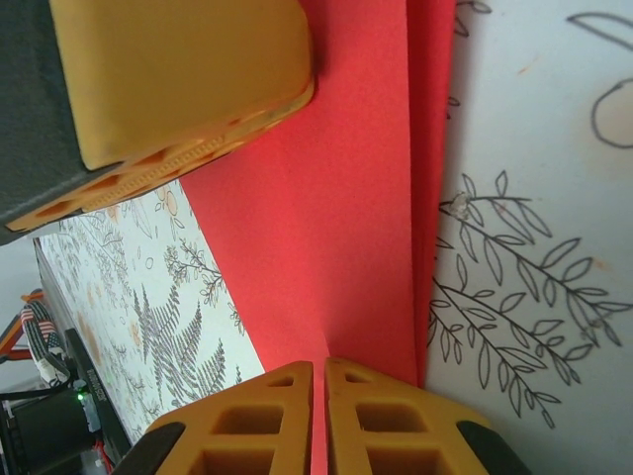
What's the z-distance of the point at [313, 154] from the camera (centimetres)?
8
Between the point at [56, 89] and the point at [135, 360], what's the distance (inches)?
9
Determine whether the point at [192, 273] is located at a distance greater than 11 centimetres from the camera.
yep
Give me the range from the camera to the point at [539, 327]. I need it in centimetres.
6
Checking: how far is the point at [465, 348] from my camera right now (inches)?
3
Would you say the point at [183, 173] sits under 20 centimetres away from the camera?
yep
